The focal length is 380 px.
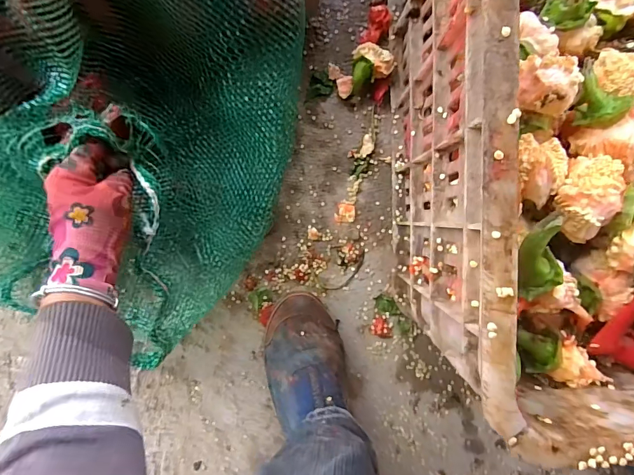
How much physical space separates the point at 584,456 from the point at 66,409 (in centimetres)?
29.7

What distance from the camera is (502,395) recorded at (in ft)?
0.63

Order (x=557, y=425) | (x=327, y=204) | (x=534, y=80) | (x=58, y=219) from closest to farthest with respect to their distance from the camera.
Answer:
(x=557, y=425), (x=534, y=80), (x=58, y=219), (x=327, y=204)

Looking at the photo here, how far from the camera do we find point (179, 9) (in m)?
0.35

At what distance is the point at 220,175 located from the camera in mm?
453

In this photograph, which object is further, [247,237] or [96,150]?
[247,237]

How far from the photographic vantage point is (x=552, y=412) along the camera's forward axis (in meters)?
0.22

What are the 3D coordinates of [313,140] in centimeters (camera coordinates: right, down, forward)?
(-0.4, -11.9, 46.9)

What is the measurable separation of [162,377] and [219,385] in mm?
75

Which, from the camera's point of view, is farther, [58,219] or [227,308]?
[227,308]

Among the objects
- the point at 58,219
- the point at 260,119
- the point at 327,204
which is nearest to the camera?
the point at 58,219

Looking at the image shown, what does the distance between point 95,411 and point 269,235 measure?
0.27 meters

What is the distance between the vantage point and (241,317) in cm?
47.9

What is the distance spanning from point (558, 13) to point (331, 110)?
250 millimetres

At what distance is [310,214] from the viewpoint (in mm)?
471

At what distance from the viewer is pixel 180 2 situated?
1.133 ft

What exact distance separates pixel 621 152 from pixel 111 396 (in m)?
0.37

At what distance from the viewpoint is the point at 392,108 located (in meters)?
0.45

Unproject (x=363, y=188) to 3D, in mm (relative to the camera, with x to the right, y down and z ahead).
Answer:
(57, -60, 465)

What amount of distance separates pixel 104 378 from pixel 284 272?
22.5 centimetres

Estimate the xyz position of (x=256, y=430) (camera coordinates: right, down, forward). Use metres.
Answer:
(-0.075, 0.241, 0.483)

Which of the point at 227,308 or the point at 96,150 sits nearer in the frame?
the point at 96,150

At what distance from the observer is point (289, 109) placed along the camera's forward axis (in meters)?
0.41
